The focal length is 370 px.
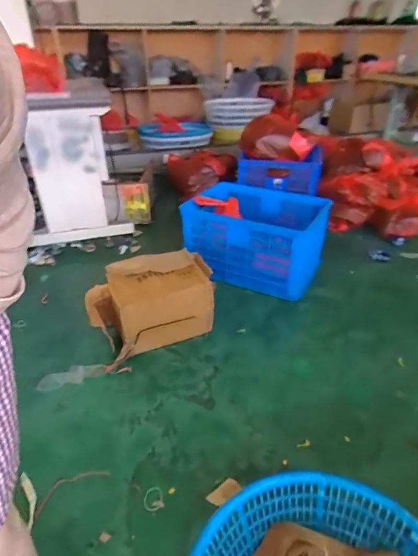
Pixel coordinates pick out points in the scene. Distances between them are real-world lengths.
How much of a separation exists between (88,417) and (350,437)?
2.576 feet

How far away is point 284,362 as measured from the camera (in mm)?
1351

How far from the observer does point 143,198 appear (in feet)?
7.06

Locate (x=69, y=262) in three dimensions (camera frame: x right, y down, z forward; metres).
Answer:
(-0.754, -0.083, 1.998)

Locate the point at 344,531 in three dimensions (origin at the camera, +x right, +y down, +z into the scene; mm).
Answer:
(304, 570, 830)

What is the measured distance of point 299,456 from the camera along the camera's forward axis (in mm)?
1010

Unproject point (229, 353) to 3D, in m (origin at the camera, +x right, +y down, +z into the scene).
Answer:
(0.072, 0.274, 1.332)

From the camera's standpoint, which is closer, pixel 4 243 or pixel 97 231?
pixel 4 243

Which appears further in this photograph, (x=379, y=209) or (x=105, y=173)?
(x=379, y=209)

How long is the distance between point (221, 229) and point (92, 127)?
0.76 meters

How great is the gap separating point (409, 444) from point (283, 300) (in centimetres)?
72.4

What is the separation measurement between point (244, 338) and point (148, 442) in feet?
1.78

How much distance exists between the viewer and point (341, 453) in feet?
3.46

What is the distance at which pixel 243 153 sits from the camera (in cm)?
235.4

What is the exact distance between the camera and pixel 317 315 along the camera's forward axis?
1.53 meters

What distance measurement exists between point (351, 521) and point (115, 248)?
5.334ft

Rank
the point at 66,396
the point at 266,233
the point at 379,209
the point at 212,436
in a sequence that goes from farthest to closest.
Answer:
the point at 379,209 > the point at 266,233 > the point at 66,396 > the point at 212,436

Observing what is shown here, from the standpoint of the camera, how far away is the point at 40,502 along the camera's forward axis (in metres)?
0.90

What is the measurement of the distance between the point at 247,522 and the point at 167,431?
35.1 cm

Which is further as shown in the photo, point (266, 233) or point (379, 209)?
point (379, 209)

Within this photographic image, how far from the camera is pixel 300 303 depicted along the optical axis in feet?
5.35

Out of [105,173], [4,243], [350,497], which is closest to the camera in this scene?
[4,243]

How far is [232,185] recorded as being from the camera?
1.96 meters
